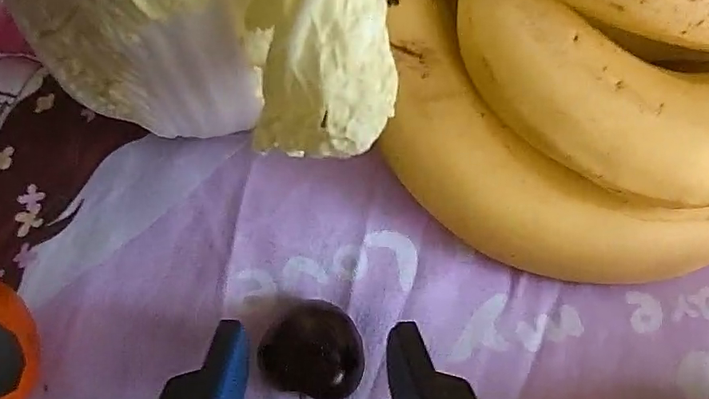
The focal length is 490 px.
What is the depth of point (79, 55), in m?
0.11
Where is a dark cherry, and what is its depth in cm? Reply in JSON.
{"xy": [313, 353], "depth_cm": 12.1}
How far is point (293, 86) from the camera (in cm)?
7.9
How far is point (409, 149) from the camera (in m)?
0.13
